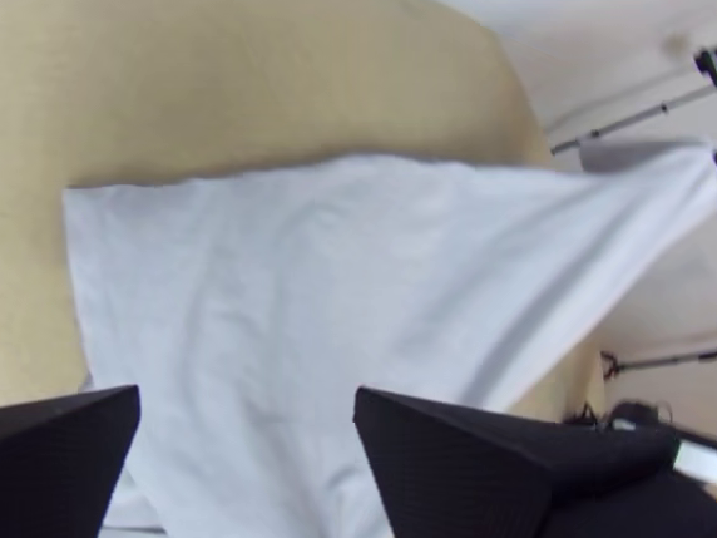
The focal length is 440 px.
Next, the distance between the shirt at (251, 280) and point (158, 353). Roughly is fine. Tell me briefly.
Looks like 0.08m.

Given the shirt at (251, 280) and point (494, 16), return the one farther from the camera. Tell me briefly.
Point (494, 16) is the more distant one.

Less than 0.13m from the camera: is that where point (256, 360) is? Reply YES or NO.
NO

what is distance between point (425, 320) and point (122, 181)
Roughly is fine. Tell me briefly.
It comes to 0.26m.

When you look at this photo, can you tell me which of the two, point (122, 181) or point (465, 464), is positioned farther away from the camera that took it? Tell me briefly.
Point (122, 181).

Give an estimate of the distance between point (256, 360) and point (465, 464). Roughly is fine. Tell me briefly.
I'd say 0.20m.

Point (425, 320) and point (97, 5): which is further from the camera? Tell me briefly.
Point (425, 320) is the farther one.

